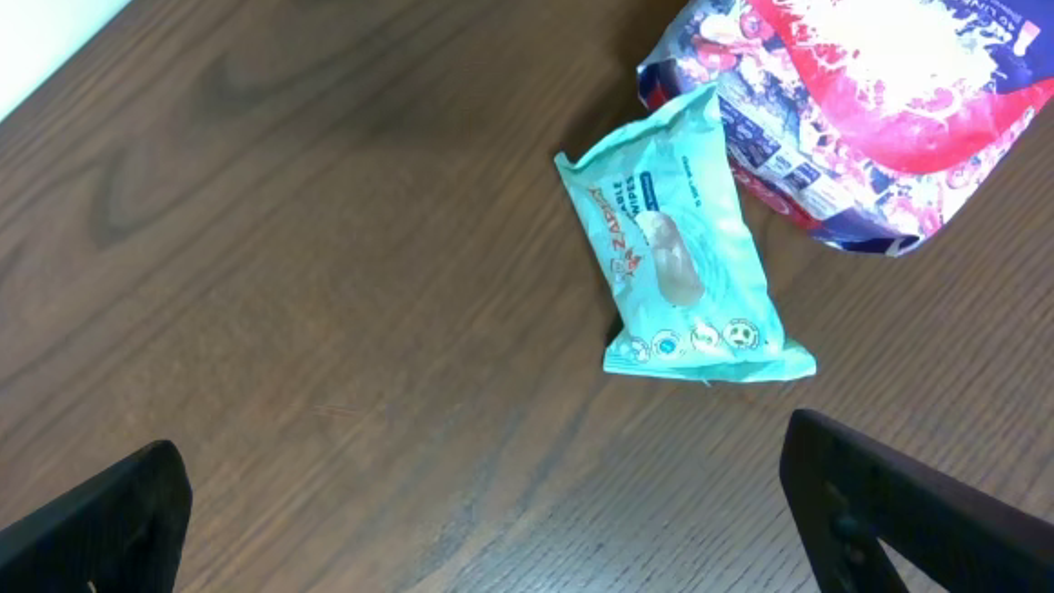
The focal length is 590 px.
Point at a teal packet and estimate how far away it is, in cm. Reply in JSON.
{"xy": [647, 184], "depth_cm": 25.2}
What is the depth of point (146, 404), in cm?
30.4
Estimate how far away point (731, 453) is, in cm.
27.0
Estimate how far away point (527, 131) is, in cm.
30.1
